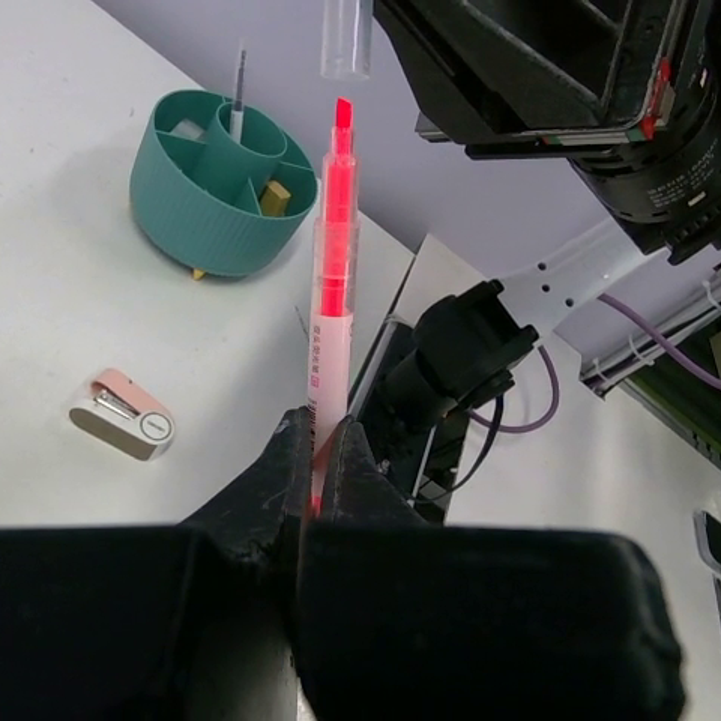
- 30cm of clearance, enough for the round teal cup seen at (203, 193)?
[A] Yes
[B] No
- A
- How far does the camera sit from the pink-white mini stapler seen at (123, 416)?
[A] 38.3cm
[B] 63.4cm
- A
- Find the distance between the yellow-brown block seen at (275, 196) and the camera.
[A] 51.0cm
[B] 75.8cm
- A
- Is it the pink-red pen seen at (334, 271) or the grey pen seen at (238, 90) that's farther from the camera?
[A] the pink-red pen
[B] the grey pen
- B
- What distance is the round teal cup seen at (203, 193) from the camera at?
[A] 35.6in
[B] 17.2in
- B
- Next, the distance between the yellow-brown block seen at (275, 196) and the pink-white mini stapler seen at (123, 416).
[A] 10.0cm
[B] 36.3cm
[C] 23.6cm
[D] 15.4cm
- C
